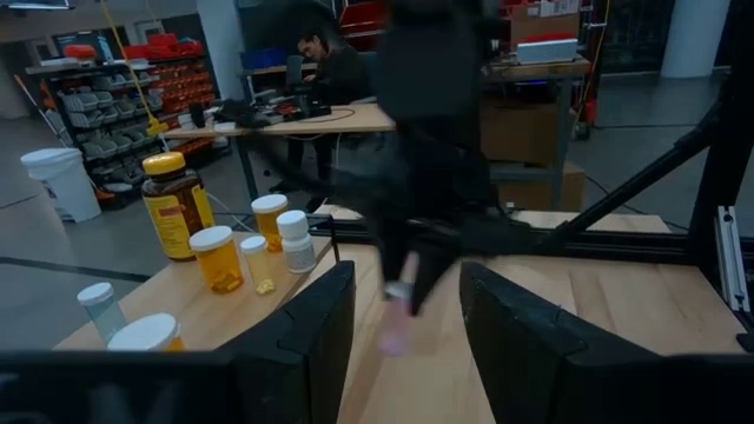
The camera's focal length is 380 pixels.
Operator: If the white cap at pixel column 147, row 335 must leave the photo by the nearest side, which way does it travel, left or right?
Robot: left
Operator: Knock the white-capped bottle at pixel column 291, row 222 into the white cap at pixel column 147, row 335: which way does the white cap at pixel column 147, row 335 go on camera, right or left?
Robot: left
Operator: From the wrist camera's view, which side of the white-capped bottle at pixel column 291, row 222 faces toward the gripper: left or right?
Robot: right
